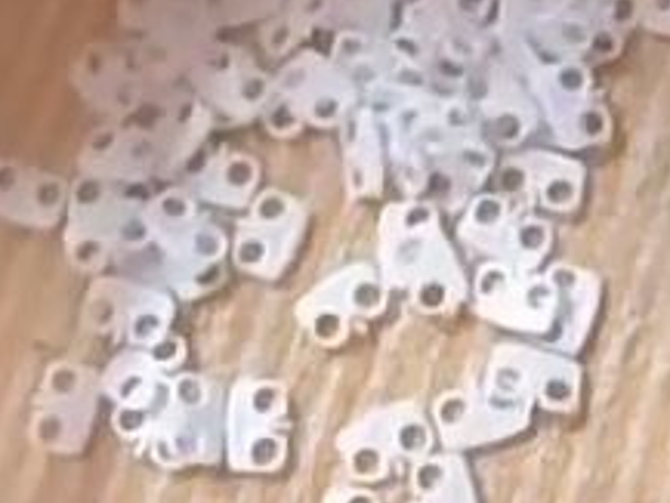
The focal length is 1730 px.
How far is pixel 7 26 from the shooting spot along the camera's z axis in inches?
14.58

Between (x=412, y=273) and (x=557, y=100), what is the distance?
46mm

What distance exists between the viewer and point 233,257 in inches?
13.87

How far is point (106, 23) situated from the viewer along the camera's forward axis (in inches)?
14.48

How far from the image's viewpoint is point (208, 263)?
1.152 ft

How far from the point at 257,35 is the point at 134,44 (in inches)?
1.04

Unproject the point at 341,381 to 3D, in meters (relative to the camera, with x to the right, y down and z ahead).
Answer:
(0.001, 0.026, 0.346)

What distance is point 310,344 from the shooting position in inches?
13.70

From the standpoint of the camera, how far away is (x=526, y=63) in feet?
1.16

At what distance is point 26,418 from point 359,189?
0.08m

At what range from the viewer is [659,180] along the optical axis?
351 millimetres

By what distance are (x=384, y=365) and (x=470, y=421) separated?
0.067ft

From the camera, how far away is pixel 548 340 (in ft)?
1.13

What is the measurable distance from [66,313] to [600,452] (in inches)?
4.34

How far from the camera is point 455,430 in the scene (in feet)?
1.12

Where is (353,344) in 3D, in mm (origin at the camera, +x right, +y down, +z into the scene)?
(4, 19, 347)

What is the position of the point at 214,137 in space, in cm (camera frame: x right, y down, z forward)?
(-2.5, -2.4, 35.8)

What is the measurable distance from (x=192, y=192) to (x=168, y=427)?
0.05 meters
